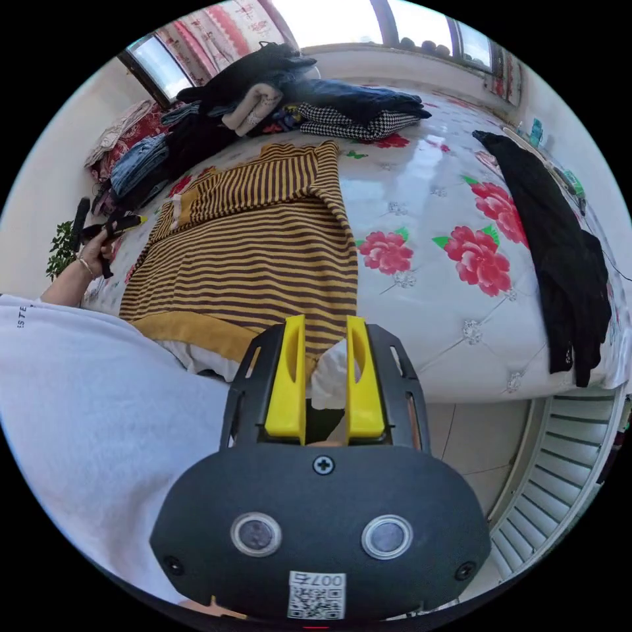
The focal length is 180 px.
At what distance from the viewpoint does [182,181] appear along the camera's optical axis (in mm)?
568

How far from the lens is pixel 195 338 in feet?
0.957

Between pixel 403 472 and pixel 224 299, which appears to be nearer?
pixel 403 472

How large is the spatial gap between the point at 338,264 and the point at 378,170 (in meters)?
0.295

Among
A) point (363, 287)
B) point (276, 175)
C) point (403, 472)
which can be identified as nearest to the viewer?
point (403, 472)

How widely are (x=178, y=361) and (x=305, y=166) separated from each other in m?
0.522

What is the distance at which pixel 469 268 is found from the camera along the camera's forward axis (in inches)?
9.47

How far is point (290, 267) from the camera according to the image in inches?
11.35

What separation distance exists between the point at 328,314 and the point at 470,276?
0.248 m

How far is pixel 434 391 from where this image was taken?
219 mm

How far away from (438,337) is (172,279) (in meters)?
0.546

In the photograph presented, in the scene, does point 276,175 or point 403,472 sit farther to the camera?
point 276,175

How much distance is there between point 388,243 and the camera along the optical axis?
280 millimetres

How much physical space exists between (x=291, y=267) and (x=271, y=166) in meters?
0.335

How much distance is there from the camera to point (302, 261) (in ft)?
0.943

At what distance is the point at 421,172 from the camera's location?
0.311 metres

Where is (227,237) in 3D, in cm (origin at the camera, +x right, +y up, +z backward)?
(-19.1, 18.0, -34.2)

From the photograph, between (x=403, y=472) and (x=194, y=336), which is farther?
(x=194, y=336)

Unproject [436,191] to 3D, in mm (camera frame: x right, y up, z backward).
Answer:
(262, 285, -290)

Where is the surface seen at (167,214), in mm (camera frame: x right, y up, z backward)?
(-540, 388, -464)

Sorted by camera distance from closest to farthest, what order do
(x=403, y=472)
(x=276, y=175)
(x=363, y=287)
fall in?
(x=403, y=472) < (x=363, y=287) < (x=276, y=175)

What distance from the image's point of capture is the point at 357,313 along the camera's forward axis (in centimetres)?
25.7

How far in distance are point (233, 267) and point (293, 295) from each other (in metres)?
0.144
